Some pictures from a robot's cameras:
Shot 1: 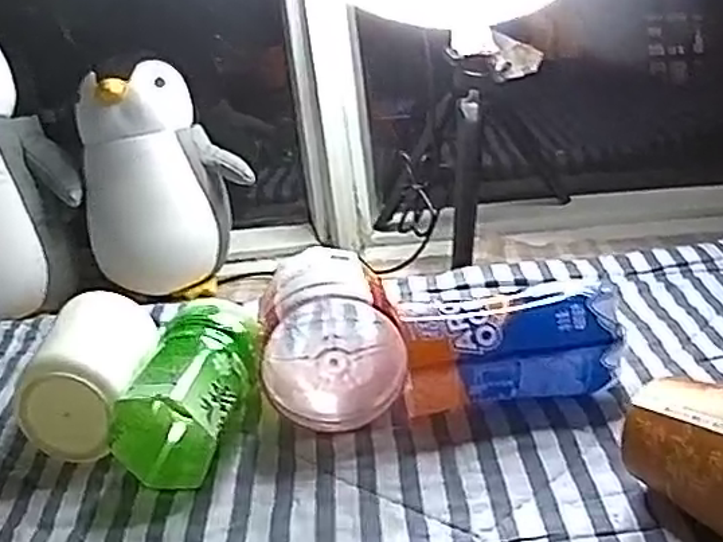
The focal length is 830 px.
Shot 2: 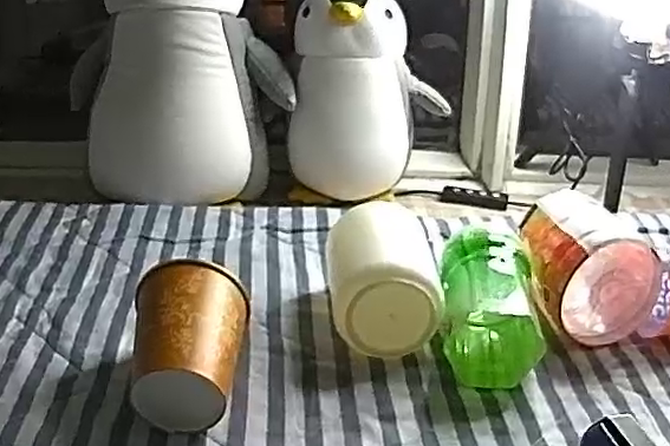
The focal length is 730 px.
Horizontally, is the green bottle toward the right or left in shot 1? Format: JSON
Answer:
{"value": "left"}
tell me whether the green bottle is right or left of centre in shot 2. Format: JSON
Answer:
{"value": "right"}
